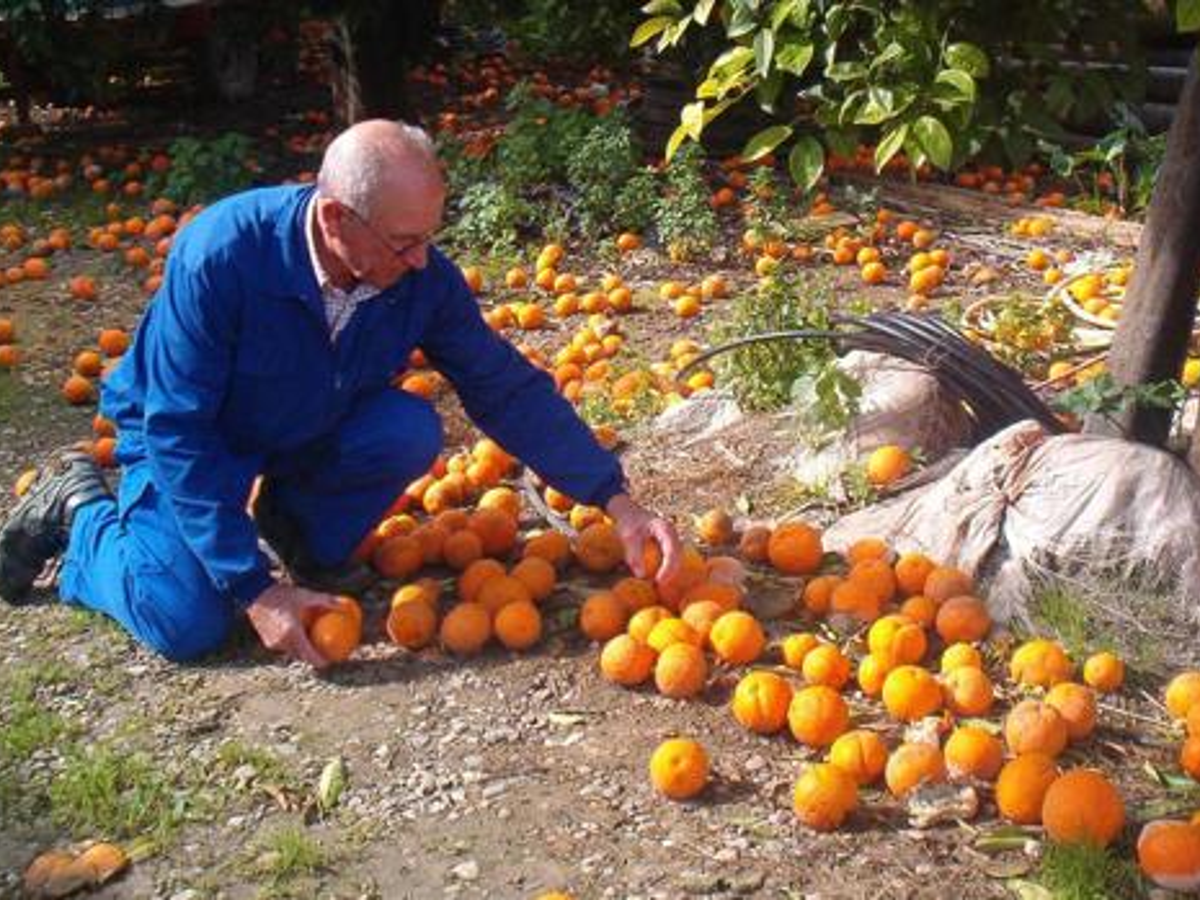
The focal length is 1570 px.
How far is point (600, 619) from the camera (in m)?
4.145
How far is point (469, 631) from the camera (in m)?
4.145
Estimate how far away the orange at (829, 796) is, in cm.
333.2
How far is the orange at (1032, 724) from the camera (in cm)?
352.5
